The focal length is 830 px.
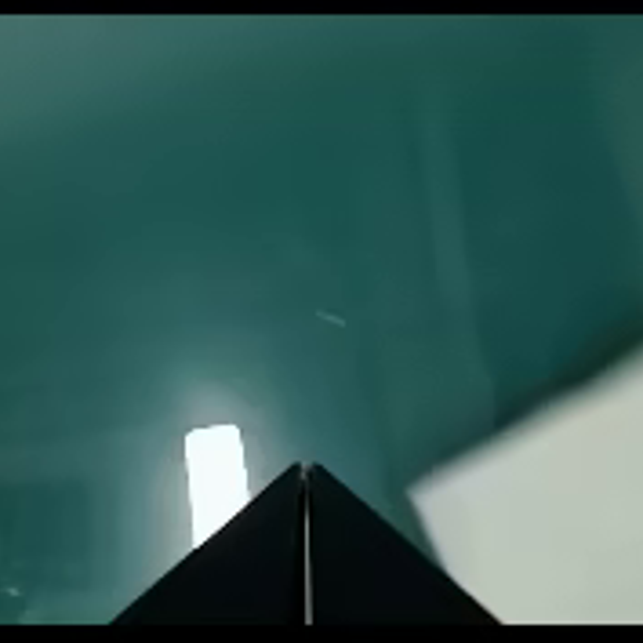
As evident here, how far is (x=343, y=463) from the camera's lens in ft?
1.41

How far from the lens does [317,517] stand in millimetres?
142

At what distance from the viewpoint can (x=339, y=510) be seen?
0.469ft

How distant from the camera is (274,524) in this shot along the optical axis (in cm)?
13.3

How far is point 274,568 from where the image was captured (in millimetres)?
117

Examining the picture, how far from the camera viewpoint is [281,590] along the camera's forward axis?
0.11 meters

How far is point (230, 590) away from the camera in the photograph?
0.11 m

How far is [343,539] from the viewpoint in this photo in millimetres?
133
